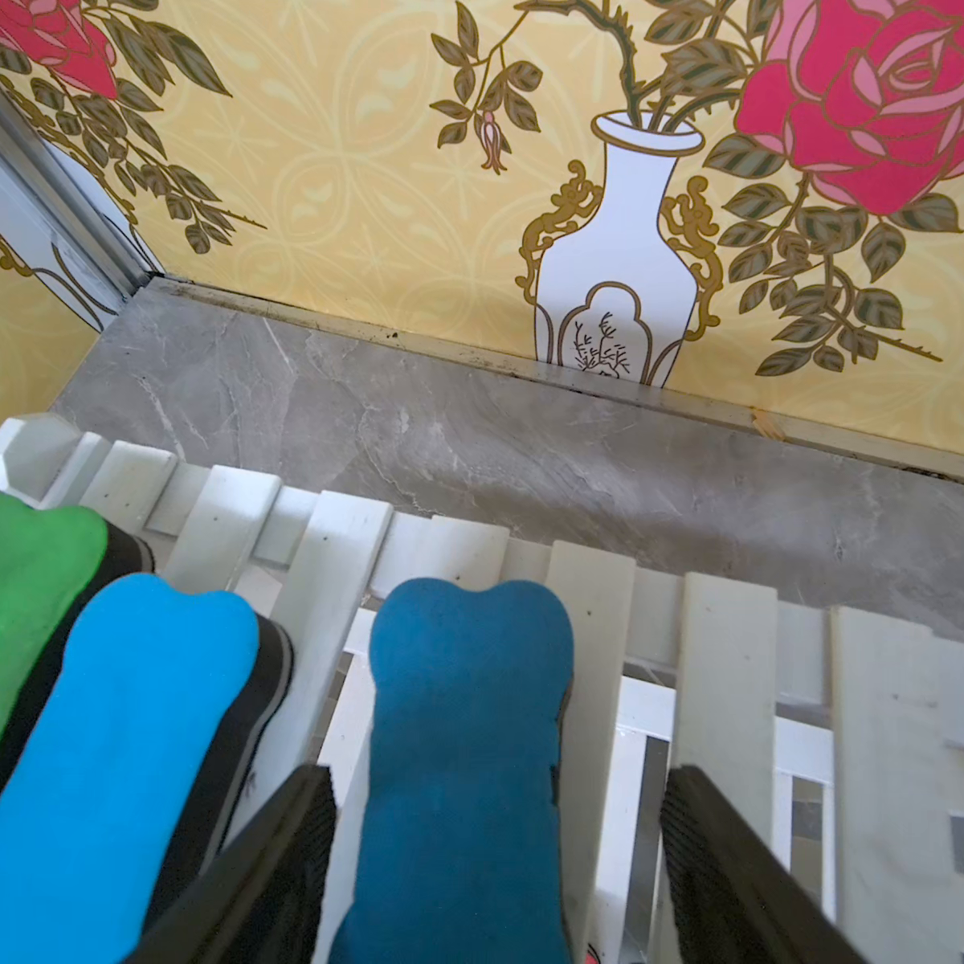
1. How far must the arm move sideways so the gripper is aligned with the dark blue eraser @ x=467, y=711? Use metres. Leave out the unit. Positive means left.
0.004
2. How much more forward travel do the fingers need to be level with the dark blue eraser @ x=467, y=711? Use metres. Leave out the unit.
0.008
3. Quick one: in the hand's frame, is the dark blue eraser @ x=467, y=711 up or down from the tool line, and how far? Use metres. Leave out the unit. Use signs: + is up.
0.010
